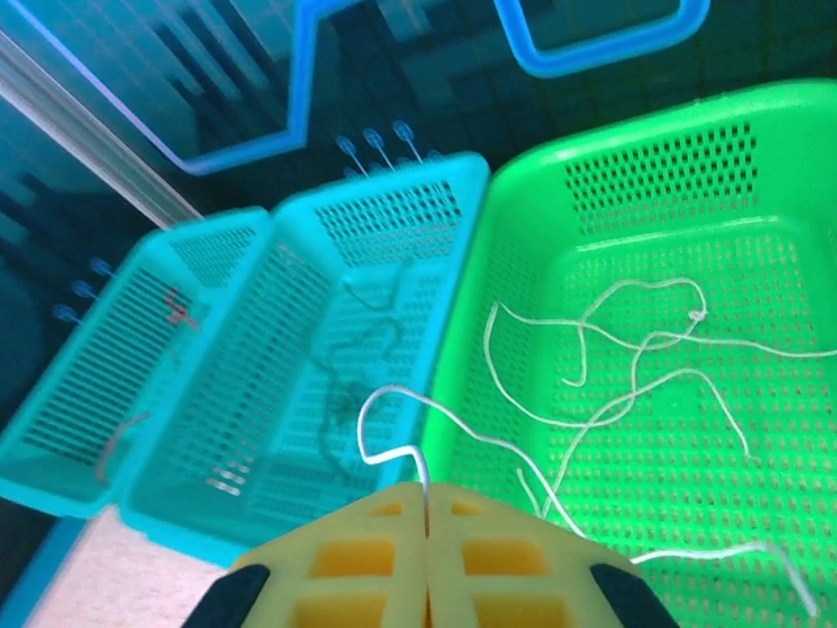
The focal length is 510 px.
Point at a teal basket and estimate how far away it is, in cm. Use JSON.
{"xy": [335, 317], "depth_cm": 56.7}
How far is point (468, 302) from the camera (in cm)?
35.8
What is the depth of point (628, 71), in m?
0.373
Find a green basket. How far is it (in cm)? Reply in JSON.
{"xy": [713, 192], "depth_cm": 39.0}
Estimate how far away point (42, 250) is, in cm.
61.0
